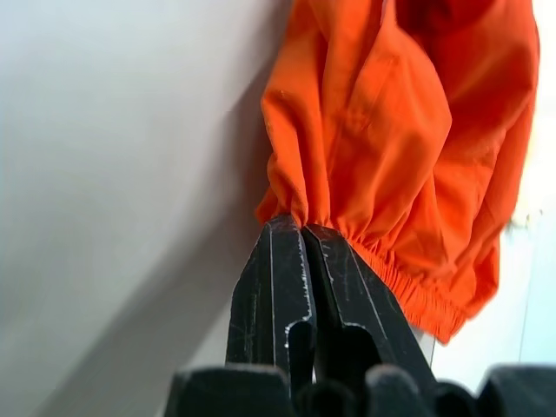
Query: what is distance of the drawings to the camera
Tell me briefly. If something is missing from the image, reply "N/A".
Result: N/A
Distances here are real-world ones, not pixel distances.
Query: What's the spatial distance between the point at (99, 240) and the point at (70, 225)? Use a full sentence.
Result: The point at (99, 240) and the point at (70, 225) sit about 0.008 meters from each other.
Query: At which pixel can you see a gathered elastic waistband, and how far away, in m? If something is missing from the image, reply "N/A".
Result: (301, 218), 0.090 meters
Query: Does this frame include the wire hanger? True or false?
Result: False.
